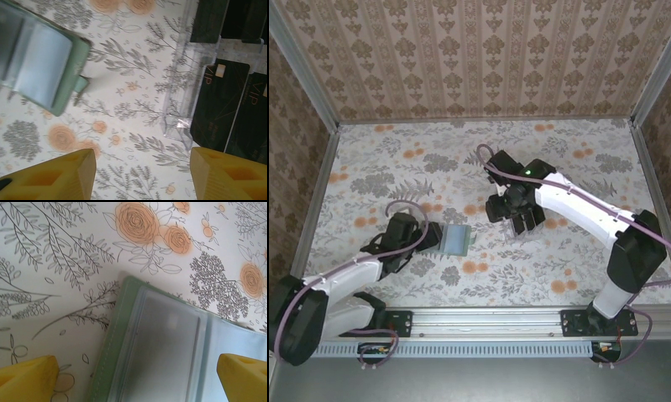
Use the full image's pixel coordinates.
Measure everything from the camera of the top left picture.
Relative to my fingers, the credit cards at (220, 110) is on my right.
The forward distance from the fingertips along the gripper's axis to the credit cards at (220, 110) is 66 millimeters.
